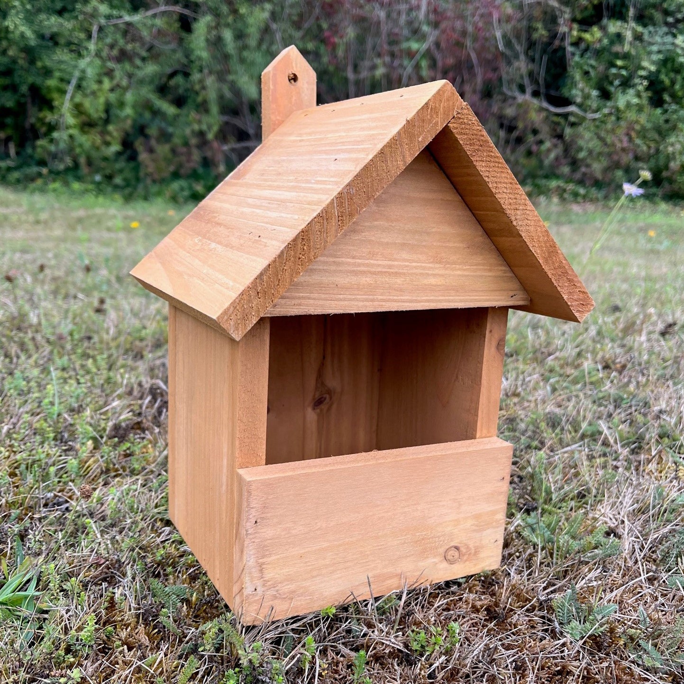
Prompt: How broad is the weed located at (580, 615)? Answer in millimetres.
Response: 33

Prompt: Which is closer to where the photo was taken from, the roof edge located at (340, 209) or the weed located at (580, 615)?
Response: roof edge

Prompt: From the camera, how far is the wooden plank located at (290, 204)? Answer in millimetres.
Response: 532

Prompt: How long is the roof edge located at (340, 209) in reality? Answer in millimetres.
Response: 168

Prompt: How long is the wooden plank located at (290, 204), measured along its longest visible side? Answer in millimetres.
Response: 186

